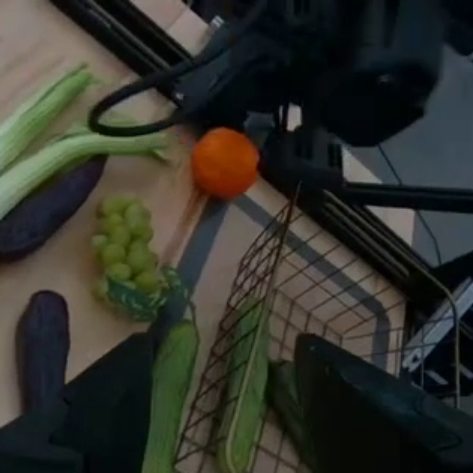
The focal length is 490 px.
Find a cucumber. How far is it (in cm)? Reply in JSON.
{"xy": [241, 422], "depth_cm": 40.7}
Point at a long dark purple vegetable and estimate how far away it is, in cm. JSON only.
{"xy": [41, 328], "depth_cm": 35.4}
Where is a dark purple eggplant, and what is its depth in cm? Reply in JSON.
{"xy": [38, 216], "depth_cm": 39.1}
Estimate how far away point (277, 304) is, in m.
0.539
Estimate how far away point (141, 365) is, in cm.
8.9
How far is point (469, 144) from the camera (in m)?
3.310
